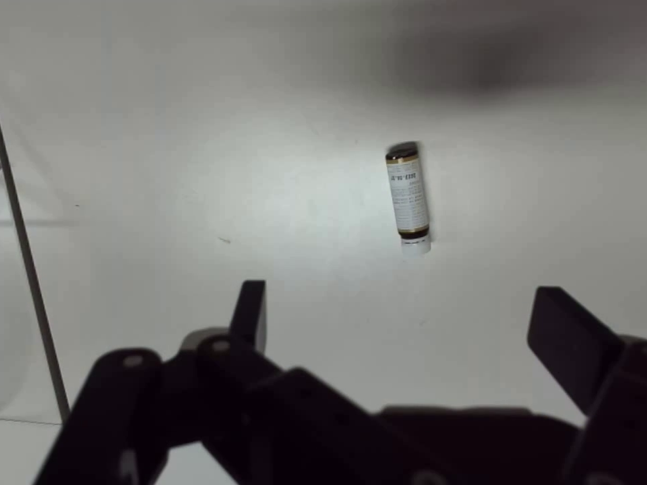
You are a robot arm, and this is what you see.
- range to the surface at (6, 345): 50.0 cm
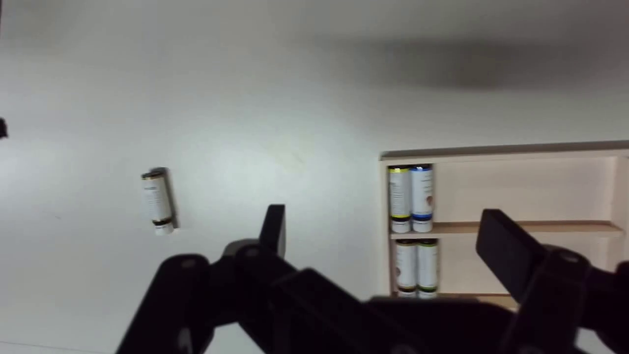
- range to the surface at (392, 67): 39.7 cm
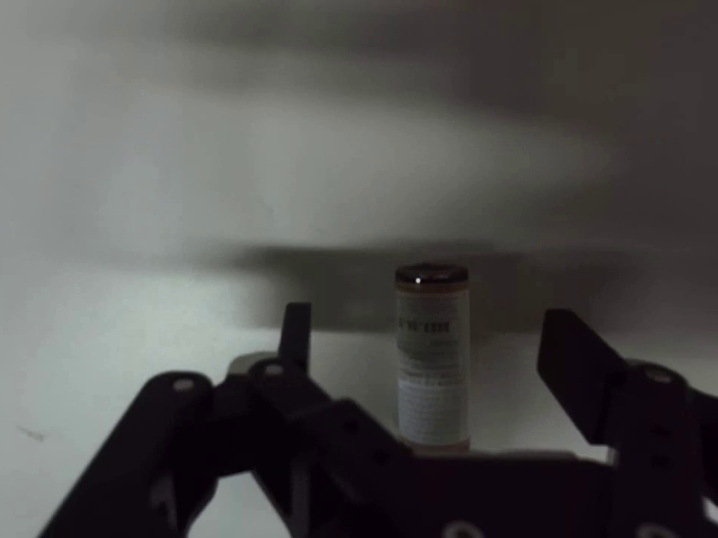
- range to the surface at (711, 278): 20.2 cm
